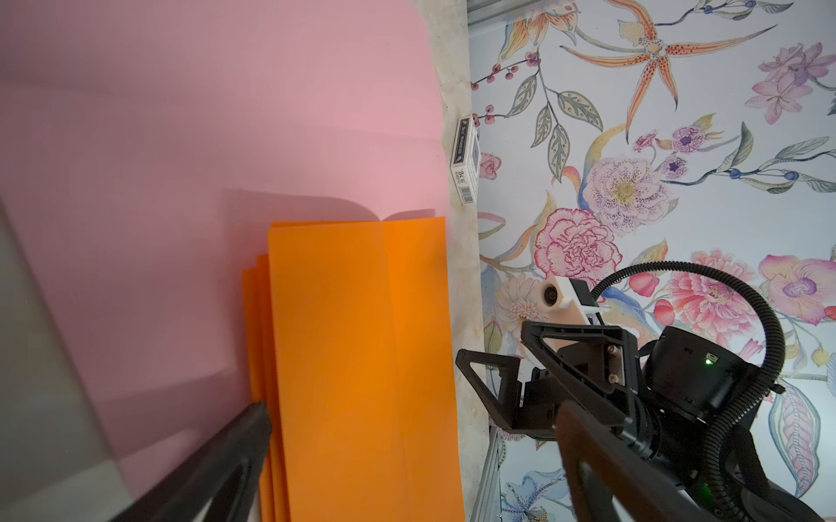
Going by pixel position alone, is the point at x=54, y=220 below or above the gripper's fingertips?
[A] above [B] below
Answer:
[A] above
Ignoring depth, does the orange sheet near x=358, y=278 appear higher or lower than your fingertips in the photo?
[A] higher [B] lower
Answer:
[A] higher
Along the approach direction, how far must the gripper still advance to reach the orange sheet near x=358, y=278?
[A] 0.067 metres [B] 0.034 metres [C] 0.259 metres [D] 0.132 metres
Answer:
[A] 0.067 metres
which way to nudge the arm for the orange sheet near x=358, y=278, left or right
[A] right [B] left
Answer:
[B] left
